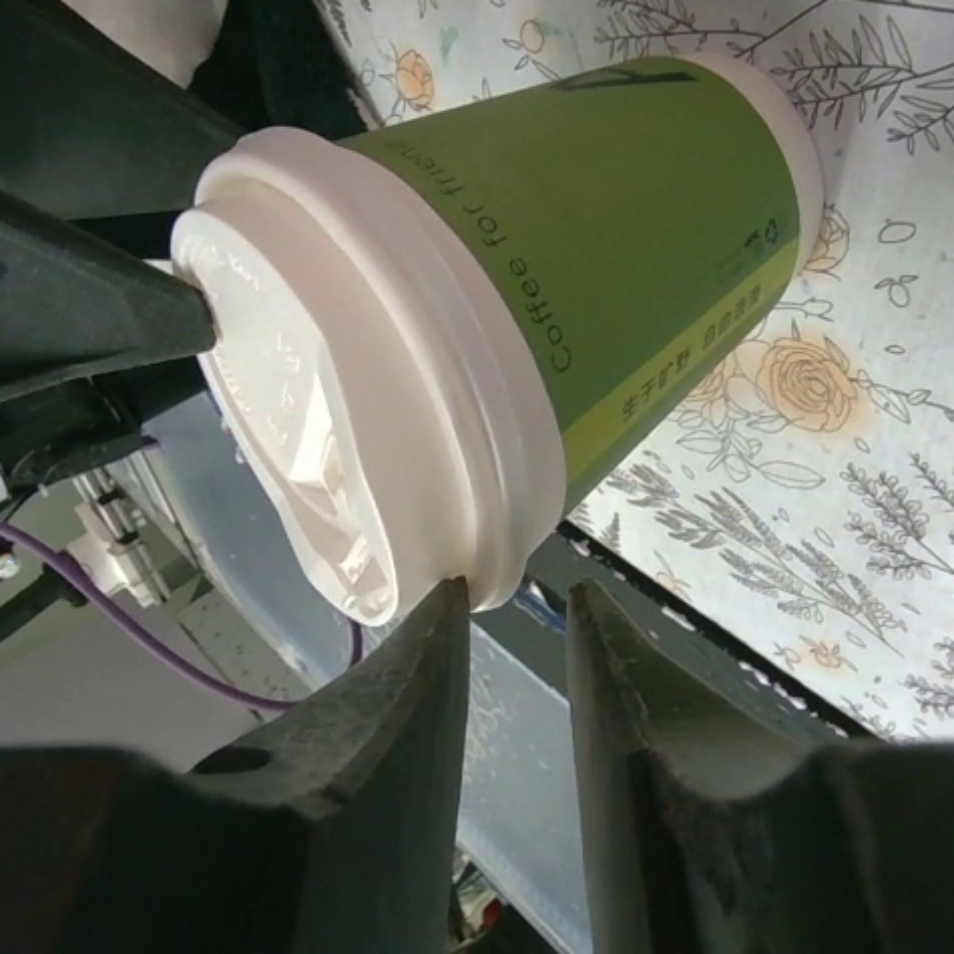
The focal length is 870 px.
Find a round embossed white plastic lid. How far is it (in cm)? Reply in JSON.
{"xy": [374, 382], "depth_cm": 12.1}
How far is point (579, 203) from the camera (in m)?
0.143
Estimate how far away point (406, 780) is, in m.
0.076
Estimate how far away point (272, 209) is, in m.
0.128
